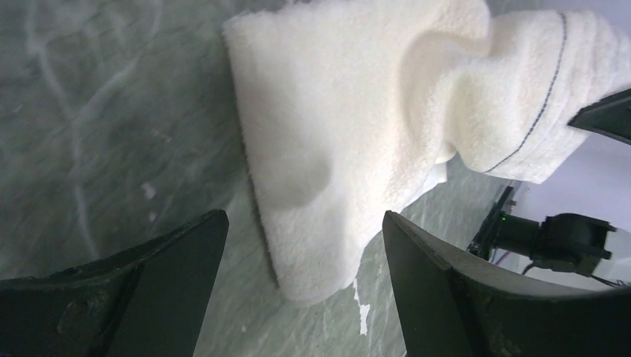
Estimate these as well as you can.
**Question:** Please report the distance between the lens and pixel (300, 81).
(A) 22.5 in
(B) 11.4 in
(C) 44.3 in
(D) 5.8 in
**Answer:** D

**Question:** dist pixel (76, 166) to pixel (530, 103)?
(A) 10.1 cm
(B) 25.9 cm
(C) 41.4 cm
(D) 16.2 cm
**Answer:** B

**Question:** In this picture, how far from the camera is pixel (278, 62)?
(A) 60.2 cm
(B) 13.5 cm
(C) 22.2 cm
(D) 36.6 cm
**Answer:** B

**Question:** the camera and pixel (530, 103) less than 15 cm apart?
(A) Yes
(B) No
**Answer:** B

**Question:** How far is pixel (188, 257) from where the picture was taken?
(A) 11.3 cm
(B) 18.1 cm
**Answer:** A

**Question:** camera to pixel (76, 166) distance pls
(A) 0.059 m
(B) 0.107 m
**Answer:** B

